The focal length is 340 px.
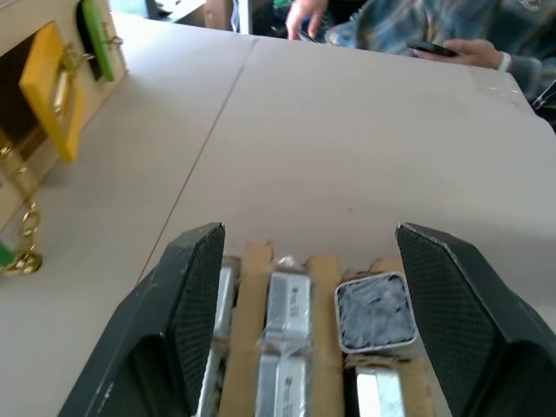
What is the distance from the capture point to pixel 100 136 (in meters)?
0.347

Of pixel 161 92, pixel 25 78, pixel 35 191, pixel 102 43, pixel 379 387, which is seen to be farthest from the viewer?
pixel 161 92

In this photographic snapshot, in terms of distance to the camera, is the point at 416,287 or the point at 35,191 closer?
the point at 416,287

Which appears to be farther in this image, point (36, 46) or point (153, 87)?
point (153, 87)

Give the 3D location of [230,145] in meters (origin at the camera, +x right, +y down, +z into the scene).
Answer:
(-0.050, -0.065, 0.355)

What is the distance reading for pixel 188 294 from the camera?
68 mm

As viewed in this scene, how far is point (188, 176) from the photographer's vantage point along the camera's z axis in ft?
1.051

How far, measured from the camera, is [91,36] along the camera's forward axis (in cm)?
32.1

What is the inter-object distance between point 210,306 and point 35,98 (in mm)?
234

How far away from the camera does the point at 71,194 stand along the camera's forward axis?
11.53 inches

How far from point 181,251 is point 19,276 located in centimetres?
23.5

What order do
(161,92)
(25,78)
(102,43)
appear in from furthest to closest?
(161,92) → (102,43) → (25,78)

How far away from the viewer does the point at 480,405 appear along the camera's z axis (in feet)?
0.210

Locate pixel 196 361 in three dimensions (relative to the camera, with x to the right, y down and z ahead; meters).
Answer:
(-0.017, 0.032, 0.072)

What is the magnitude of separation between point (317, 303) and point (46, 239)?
0.214 m

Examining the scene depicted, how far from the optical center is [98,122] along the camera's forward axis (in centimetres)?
36.2

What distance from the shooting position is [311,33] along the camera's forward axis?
968mm

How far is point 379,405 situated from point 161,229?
0.199 meters

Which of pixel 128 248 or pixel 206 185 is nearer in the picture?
pixel 128 248

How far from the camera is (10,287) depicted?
0.774ft

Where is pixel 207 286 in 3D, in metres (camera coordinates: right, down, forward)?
(-0.017, 0.018, 0.080)

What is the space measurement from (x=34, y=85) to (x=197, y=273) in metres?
0.233
